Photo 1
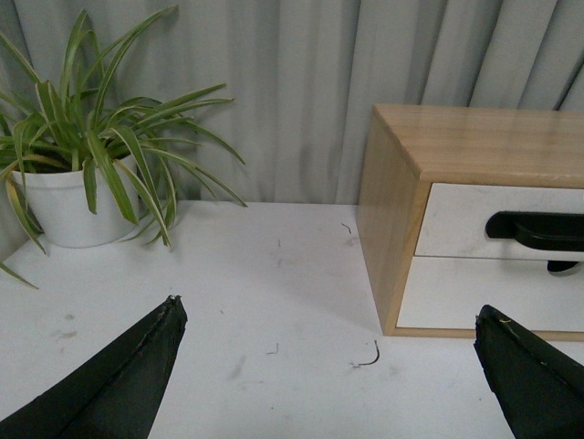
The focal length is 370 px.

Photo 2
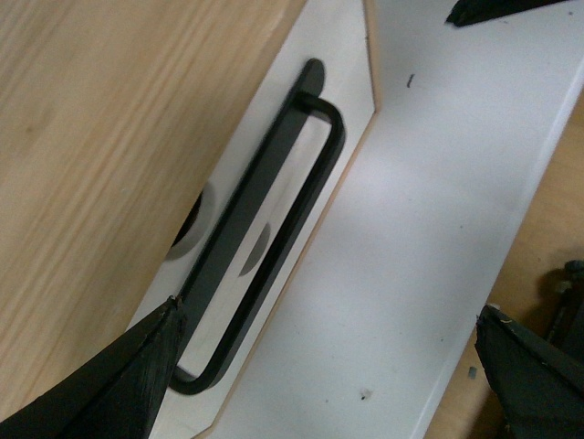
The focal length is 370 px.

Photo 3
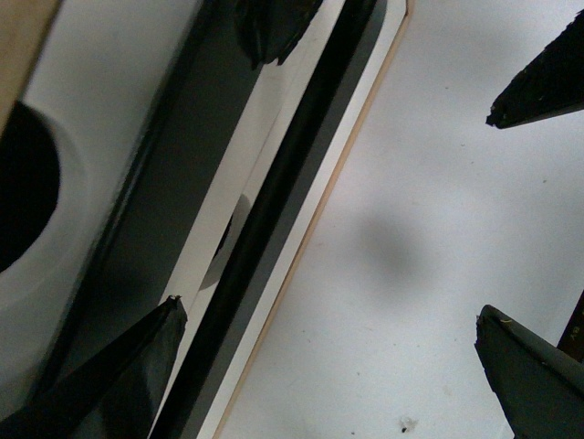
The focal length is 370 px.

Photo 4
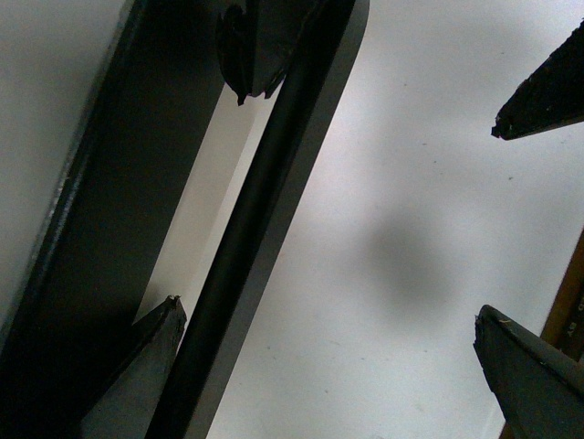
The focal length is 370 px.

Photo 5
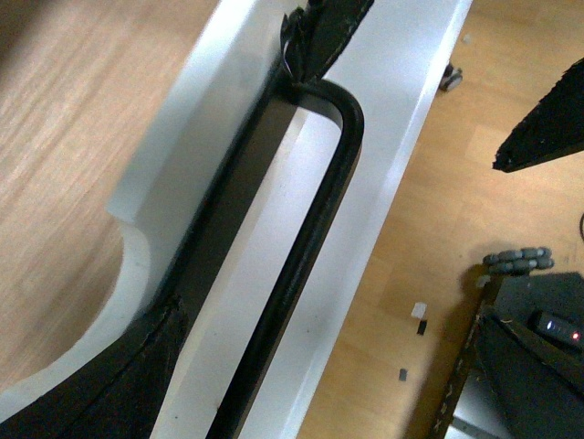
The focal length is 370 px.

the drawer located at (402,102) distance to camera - 29.0 centimeters
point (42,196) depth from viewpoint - 19.6 centimeters
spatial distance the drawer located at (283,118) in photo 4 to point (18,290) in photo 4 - 6.5 centimeters
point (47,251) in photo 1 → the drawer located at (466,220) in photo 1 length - 58.1 centimeters
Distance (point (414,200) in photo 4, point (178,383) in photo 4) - 17.2 centimeters
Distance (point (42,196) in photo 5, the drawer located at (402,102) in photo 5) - 25.6 centimeters
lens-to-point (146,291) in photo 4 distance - 10.8 centimeters
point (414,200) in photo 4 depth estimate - 21.3 centimeters
